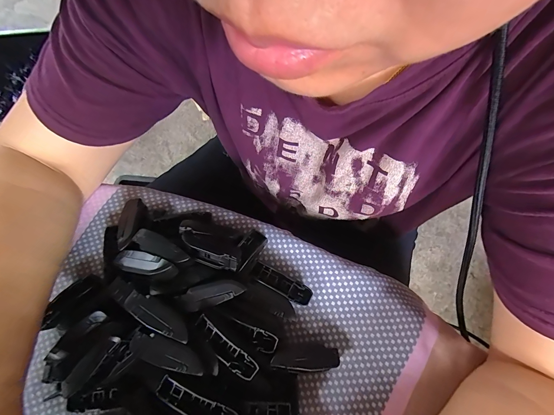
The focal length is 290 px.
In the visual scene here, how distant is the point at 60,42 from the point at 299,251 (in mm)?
242

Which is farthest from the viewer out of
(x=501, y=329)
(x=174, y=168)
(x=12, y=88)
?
(x=12, y=88)

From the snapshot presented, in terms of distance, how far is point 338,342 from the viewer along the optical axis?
0.24 metres

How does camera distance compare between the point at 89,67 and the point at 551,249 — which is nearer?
the point at 551,249

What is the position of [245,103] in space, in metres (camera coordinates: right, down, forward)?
(-0.027, -0.089, 0.246)

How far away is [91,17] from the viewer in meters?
0.19

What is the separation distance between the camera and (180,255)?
234mm

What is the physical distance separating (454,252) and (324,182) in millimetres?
974

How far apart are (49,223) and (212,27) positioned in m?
0.20

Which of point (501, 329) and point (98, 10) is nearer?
point (98, 10)

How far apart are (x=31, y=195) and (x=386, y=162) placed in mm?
277

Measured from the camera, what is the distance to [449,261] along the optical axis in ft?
3.39

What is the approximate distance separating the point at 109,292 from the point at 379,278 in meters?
0.23

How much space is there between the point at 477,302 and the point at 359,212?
0.97 meters

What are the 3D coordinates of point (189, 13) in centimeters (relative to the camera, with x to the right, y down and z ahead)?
(-6.0, -13.3, 19.8)

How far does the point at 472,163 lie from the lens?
7.56 inches

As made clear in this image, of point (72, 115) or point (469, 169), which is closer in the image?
point (469, 169)

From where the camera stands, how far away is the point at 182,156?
1.23 meters

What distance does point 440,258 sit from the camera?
40.98 inches

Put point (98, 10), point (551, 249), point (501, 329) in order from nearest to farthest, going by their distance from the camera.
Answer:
1. point (551, 249)
2. point (98, 10)
3. point (501, 329)

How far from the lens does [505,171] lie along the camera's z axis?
0.17 metres

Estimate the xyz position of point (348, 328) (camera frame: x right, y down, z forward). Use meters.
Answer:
(0.060, 0.101, 0.242)

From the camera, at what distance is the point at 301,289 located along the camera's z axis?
246 mm
